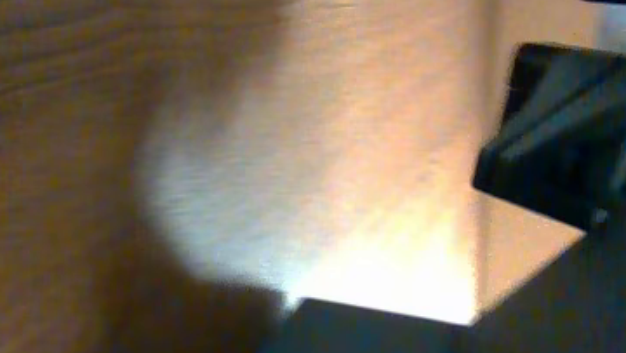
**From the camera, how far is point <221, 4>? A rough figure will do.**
22 cm

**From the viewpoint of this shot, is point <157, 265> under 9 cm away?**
no

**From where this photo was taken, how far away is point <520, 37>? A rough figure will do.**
83 cm

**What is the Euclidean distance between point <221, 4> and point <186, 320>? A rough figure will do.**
12 cm

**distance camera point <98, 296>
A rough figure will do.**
16 cm

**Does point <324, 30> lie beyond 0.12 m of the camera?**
yes

